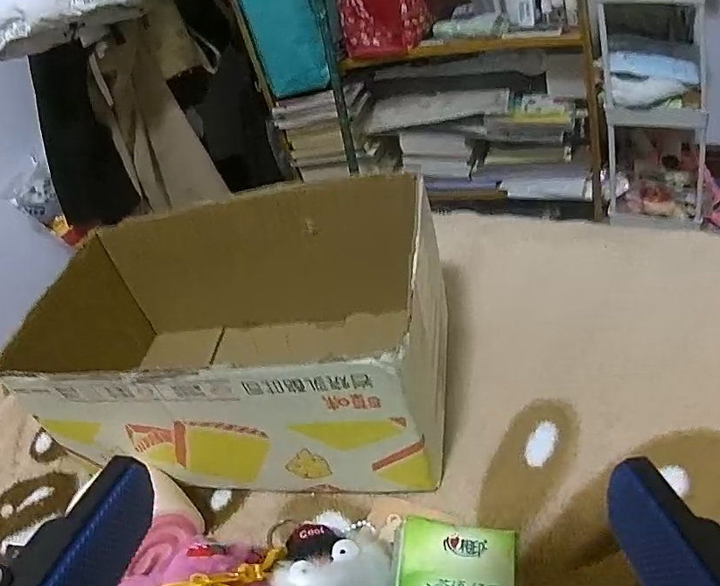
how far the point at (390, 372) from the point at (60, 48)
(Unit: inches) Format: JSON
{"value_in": 44}

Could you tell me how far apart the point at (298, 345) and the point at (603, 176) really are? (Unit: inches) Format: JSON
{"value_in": 33}

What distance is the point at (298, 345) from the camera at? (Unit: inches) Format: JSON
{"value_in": 15}

